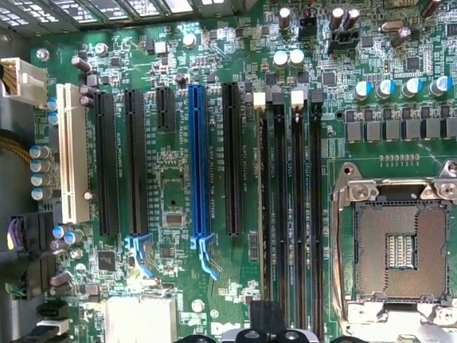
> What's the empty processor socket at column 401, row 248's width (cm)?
Probably around 4.9 cm.
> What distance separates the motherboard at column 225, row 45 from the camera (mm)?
The motherboard at column 225, row 45 sits about 190 mm away.
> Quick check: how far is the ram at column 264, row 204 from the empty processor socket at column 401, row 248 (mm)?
My estimate is 83 mm.
